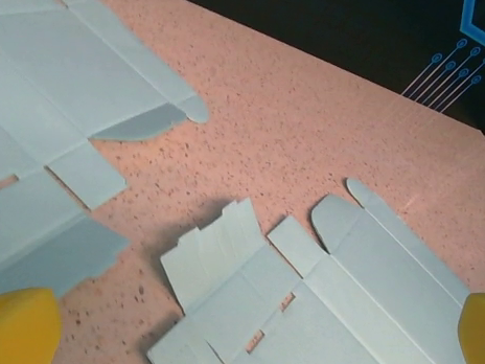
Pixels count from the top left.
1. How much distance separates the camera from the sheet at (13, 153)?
271 mm
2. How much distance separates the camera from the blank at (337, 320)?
323 mm
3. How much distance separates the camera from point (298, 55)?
598 mm
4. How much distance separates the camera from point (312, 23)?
580 mm
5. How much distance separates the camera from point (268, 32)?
580 mm
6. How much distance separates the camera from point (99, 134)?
315 mm
